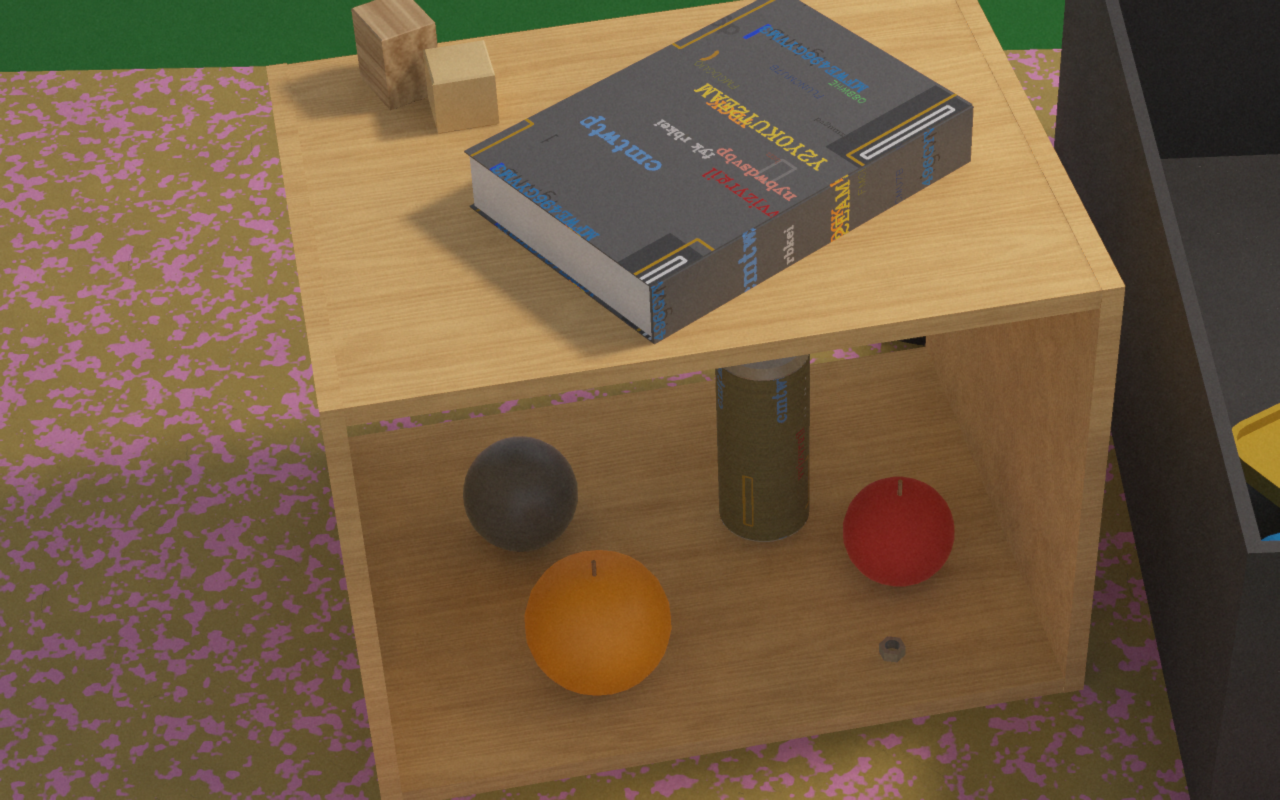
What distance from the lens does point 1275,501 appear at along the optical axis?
4.960 feet

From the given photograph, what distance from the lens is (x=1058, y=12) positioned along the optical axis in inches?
126.79

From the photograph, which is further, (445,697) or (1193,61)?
(1193,61)

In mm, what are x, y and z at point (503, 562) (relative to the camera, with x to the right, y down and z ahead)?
(-79, 94, 1567)

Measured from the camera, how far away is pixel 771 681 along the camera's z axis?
1490 mm

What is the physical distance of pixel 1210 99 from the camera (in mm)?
1811

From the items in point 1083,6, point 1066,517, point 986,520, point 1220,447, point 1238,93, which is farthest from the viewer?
point 1238,93

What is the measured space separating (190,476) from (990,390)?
0.490 meters

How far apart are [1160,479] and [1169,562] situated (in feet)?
0.157

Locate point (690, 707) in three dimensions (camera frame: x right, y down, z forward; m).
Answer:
(0.028, 0.169, 1.478)

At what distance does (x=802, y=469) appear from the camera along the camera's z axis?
5.061ft

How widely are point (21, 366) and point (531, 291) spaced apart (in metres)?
0.542

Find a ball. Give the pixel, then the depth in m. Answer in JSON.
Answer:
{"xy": [520, 494], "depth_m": 1.528}

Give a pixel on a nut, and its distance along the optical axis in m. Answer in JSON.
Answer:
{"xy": [892, 644], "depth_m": 1.503}

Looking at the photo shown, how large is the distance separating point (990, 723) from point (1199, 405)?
0.227 m

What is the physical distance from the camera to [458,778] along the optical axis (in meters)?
1.447

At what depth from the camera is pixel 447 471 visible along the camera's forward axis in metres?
1.627

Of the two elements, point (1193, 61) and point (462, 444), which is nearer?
point (462, 444)

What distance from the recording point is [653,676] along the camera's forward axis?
58.92 inches
